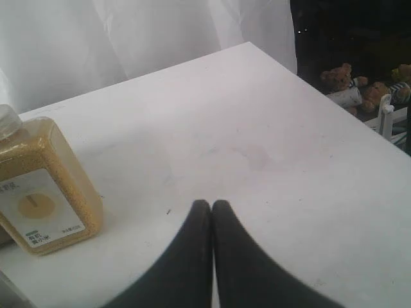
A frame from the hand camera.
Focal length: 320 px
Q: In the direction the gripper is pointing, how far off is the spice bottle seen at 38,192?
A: Around 6.5 inches forward.
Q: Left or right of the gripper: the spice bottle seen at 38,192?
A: Left.
